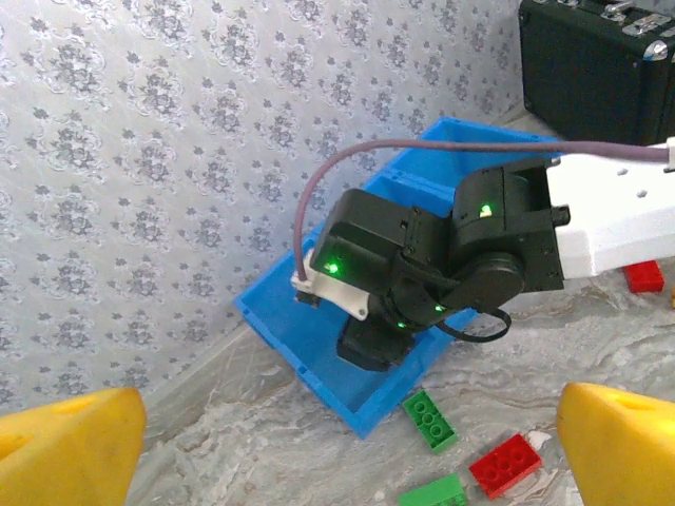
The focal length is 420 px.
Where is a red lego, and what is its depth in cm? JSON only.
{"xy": [514, 459], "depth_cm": 41.0}
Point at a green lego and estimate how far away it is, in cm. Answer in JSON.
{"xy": [432, 424], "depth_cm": 46.1}
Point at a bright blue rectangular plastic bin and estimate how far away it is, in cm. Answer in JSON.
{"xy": [420, 178], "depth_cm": 60.7}
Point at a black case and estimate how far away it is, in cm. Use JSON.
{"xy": [598, 83], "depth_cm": 55.4}
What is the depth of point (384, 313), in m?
0.362
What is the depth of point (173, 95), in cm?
51.1
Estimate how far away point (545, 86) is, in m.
0.688
